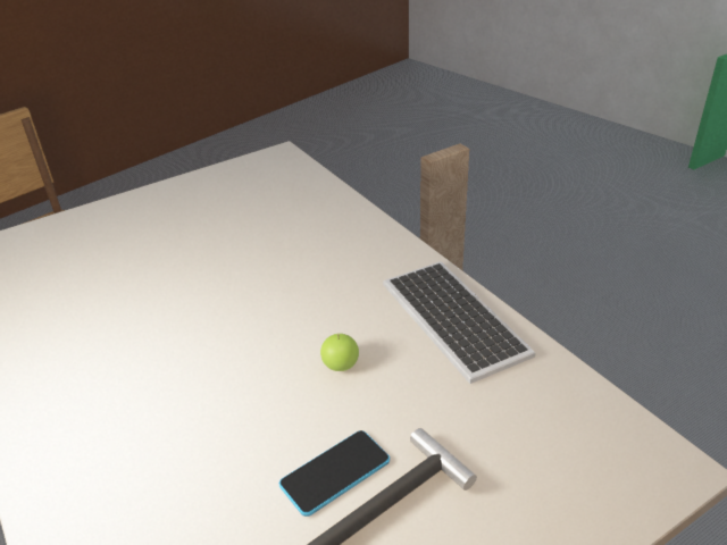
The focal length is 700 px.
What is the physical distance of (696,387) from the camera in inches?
91.40

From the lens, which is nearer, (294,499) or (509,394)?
(294,499)

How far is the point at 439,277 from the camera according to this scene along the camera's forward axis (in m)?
1.335

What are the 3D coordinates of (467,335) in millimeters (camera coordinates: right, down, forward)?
(179, 109, 1200)

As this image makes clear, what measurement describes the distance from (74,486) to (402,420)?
48.8 cm

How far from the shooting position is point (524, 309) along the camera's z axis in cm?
267.9

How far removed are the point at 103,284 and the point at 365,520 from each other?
764 millimetres

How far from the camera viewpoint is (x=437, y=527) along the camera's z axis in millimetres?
926

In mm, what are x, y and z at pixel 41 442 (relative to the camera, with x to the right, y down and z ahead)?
(-494, 261, 1070)

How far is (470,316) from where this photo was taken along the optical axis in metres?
1.242

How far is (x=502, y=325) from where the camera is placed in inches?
47.94

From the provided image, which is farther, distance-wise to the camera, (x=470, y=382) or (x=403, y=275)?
(x=403, y=275)

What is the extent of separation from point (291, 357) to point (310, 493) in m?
0.287

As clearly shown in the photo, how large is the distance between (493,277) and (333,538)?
2061 mm

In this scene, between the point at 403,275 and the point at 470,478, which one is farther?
the point at 403,275

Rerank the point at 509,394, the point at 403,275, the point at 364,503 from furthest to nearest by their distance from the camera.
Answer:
the point at 403,275 → the point at 509,394 → the point at 364,503

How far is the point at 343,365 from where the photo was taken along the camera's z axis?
1135 mm

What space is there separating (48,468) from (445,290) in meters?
0.724

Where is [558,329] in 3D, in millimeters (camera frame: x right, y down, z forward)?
(720, 212, 2578)

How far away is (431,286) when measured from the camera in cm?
131.7

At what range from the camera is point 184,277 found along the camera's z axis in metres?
1.396

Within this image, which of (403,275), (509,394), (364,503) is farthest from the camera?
(403,275)

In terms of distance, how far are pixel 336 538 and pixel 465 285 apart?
57.5 centimetres
